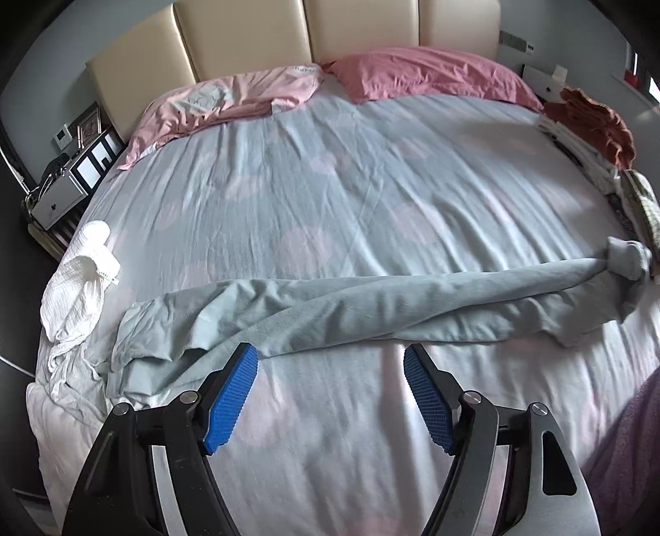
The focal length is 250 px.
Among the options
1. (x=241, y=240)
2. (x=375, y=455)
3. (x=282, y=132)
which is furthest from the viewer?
(x=282, y=132)

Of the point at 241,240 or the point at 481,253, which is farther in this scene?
the point at 241,240

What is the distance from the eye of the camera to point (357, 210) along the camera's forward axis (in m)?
0.30

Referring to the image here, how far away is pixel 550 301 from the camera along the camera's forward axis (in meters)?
0.20

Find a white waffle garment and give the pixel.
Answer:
(78,297)

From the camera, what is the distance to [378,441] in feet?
0.57

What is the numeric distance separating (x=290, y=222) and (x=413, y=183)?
0.17 m

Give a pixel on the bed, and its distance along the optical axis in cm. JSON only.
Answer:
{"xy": [371, 186], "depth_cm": 31.9}

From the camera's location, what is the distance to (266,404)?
19.8cm

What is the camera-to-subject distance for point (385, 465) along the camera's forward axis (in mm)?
162

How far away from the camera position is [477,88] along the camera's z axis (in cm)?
49.2

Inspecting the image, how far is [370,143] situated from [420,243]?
0.717ft

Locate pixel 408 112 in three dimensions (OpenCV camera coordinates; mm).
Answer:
(167, -362, 441)

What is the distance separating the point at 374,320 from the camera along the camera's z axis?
220mm

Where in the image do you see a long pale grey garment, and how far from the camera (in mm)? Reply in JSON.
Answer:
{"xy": [371, 305], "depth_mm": 226}

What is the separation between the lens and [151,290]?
277 mm

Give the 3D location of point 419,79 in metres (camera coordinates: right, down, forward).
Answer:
(0.232, -0.534, 0.486)

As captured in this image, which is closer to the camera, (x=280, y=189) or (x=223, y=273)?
(x=223, y=273)

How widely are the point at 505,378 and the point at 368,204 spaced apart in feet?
0.81

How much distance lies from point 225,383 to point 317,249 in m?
0.21
